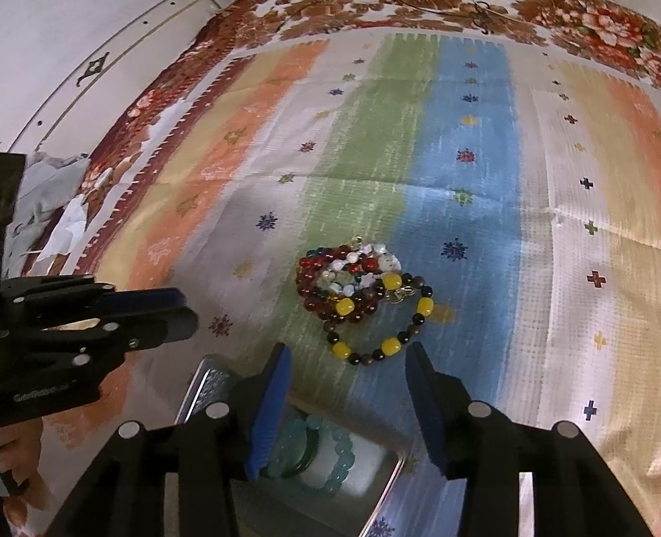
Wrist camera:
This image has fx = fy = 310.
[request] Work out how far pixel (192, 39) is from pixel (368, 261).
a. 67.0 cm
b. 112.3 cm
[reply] b
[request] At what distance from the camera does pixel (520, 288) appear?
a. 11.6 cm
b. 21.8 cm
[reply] b
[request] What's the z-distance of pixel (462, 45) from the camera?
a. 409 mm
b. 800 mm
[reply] a
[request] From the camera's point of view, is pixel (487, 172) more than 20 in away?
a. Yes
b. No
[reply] b
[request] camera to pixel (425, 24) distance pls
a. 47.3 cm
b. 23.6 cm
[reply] a
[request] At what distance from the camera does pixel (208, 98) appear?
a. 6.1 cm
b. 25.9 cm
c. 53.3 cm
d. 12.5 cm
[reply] c
